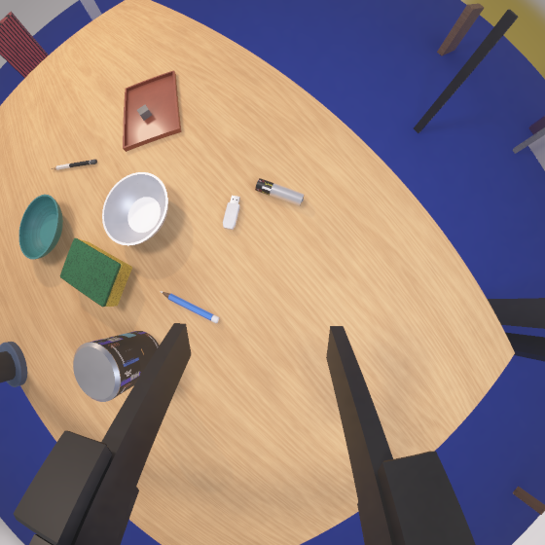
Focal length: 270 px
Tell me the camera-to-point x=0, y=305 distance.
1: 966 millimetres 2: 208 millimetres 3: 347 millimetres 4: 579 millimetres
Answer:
3
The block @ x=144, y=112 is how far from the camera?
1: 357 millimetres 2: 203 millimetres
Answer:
1
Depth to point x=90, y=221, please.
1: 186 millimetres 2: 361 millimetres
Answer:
2
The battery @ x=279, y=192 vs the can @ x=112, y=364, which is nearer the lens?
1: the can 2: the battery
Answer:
1
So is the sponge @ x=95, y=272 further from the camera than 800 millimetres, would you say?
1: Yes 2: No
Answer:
2
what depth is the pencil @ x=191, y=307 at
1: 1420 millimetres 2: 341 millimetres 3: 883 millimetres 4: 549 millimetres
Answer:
2
